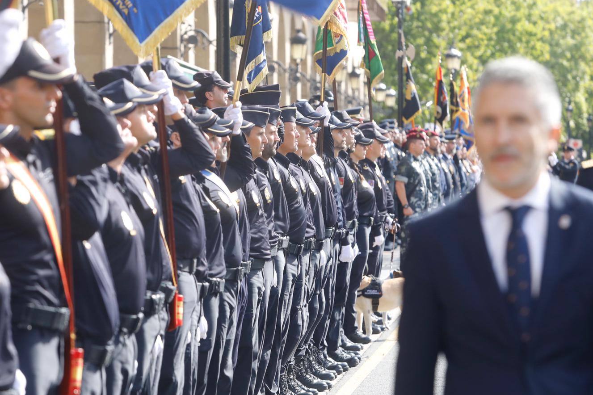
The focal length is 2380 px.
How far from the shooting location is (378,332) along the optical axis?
2844 centimetres

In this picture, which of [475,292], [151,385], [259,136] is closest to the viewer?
[475,292]

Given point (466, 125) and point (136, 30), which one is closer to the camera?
point (136, 30)

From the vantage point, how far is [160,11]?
15.0 m

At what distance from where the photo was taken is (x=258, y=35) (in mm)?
22092

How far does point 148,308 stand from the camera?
501 inches

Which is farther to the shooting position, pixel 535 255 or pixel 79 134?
pixel 79 134

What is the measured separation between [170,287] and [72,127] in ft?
6.81

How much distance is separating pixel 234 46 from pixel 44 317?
531 inches

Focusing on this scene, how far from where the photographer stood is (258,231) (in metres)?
17.8

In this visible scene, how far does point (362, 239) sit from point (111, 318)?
676 inches

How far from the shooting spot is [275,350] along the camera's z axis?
19.4m

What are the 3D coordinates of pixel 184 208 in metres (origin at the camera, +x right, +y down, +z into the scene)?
(-0.67, 0.07, 14.31)

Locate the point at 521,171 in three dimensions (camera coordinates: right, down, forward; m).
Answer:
(0.60, -0.07, 6.39)

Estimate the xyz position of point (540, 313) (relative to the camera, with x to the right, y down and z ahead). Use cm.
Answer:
(64, 31, 630)

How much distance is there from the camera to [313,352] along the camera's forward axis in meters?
23.5

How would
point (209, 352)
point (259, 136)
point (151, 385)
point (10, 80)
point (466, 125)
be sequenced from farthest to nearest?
1. point (466, 125)
2. point (259, 136)
3. point (209, 352)
4. point (151, 385)
5. point (10, 80)

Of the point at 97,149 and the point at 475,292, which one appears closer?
the point at 475,292

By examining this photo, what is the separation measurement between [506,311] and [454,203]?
60cm

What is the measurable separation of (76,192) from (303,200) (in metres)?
10.6

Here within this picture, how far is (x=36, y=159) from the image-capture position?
1043cm

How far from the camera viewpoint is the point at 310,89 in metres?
73.2

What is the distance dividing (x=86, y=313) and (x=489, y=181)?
4.64 meters
